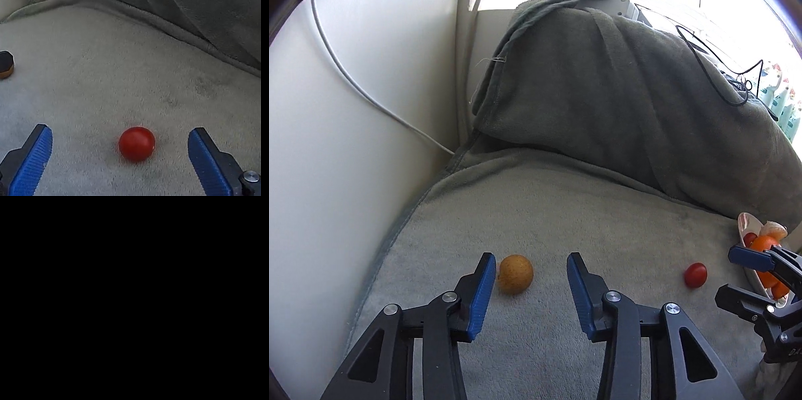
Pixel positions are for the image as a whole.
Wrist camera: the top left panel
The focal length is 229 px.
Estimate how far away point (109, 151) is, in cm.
16.2
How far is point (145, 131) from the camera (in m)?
0.151
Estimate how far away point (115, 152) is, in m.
0.161
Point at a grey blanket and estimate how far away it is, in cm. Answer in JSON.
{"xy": [154, 73], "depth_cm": 21.0}
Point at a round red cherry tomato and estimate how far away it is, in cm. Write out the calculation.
Position in the image: (136, 144)
Edge pixels: (123, 131), (149, 157)
Size in pixels = √((149 − 123)² + (157 − 131)²) = 37 px
Actual size ≈ 2.5 cm
Depth = focal length × actual size / size in pixels = 229 × 2.5 / 37 = 15.5 cm
